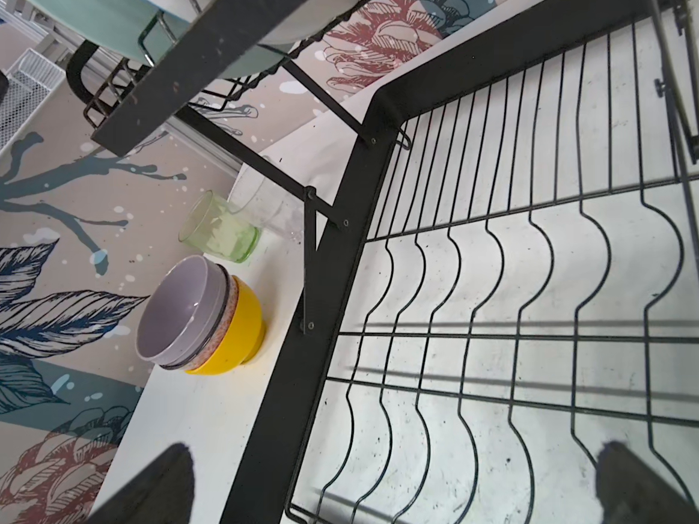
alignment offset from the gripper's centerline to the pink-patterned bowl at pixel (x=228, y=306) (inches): 6.9 to the left; 6.9 down
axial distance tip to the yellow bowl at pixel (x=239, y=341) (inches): 11.4
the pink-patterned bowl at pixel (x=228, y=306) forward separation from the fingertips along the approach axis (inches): 11.6
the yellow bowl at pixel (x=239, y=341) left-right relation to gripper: left
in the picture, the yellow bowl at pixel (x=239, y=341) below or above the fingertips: above
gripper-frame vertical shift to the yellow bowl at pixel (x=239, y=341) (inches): 8.6 down
